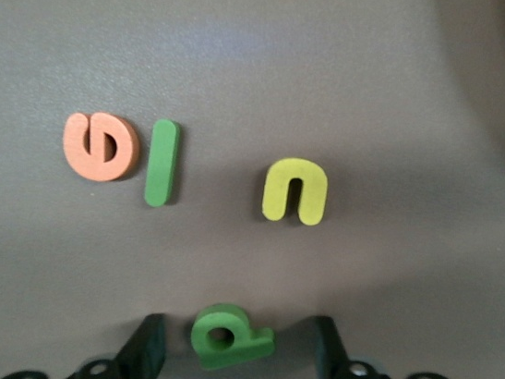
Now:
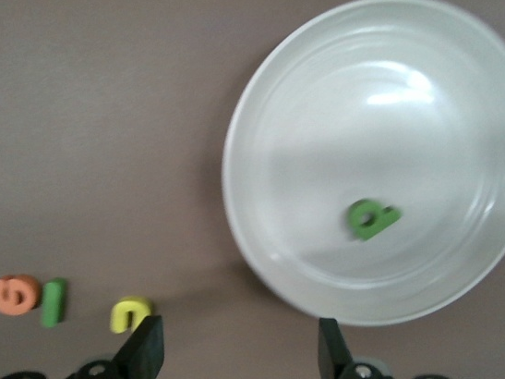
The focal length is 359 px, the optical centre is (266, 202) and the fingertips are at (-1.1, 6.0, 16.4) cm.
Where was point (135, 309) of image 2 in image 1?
[304, 176]
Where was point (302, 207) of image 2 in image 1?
out of view
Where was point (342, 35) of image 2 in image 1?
out of view
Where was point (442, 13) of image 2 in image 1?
out of view
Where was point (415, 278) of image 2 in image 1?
out of view
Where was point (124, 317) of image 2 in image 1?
[284, 189]
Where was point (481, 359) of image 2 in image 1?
out of view
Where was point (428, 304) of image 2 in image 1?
out of view
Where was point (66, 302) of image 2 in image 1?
[183, 167]
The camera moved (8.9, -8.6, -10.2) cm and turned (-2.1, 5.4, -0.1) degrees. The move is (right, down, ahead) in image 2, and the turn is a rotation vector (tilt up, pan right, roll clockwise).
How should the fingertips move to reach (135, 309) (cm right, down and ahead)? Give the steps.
In image 1: (304, 176)
Lens distortion: small
With the camera's turn undone = (304, 176) rotated by (2.1, -5.4, 0.1) degrees = (270, 163)
Shift in y = 163 - 309 = -146 px
Pixels from centre = 163 - 202 = -39 px
Depth = (focal length * move down - pixels from centre * move ahead) / shift = (359 * (-8.6) - (-39) * (-10.2)) / (-146) = (-3087.4 - 397.8) / (-146) = -3485.2 / (-146) = 23.9 cm
Right of the camera = (x - centre x) * depth / focal length = (135 - 266) * 23.9 / 359 = -8.7 cm
Down from the camera = (y - centre y) * depth / focal length = (309 - 202) * 23.9 / 359 = 7.1 cm
Offset = (right, down, depth) - fingertips = (-8.7, 7.1, 23.9) - (-1.1, 6.0, 16.4) = (-7.6, 1.1, 7.5) cm
If I closed now, would that point be between the fingertips? no
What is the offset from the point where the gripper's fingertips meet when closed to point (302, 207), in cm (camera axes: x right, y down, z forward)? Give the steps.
In image 1: out of view, so can't triangulate
Depth ~ 23.5 cm
Right of the camera = (x - centre x) * depth / focal length = (302 - 266) * 23.5 / 359 = 2.4 cm
Down from the camera = (y - centre y) * depth / focal length = (207 - 202) * 23.5 / 359 = 0.3 cm
Offset = (right, down, depth) - fingertips = (2.4, 0.3, 23.5) - (-1.1, 6.0, 16.4) = (3.5, -5.7, 7.1) cm
If I closed now, would that point be between the fingertips? no
